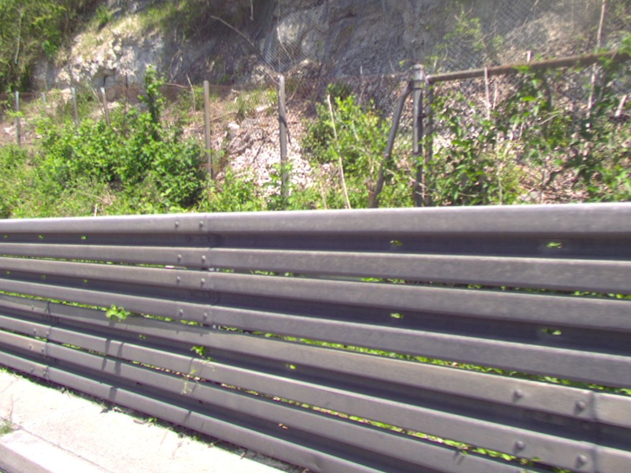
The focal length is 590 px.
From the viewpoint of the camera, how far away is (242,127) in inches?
465

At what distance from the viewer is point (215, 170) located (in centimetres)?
873

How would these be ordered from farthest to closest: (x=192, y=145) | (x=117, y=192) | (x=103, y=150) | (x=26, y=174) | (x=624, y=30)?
1. (x=26, y=174)
2. (x=103, y=150)
3. (x=192, y=145)
4. (x=117, y=192)
5. (x=624, y=30)

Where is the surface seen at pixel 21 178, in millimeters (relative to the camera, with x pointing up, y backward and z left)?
(1347, -13842, 7136)

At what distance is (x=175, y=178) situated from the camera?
9183 mm

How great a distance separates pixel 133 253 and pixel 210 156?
18.3 feet

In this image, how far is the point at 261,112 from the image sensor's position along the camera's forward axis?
13449mm

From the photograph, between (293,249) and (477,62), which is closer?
(293,249)

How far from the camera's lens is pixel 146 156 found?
10266 mm

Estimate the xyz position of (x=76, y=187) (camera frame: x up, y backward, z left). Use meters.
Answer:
(0.90, -10.81, 4.51)

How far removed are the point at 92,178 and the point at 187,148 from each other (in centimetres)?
254

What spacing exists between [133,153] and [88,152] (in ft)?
6.85

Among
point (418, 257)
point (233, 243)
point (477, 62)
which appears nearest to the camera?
point (418, 257)

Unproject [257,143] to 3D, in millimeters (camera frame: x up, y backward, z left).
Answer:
(1663, -10667, 1072)

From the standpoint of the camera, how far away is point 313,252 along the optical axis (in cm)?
285

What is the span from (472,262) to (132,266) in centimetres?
312

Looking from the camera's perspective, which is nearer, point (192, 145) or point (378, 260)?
point (378, 260)

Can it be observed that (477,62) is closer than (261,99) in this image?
Yes

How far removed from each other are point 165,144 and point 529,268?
351 inches

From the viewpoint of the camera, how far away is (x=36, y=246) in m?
4.57

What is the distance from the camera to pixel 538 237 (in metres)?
2.27

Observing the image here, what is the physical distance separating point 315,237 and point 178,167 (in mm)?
7090

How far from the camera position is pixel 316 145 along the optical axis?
974 centimetres
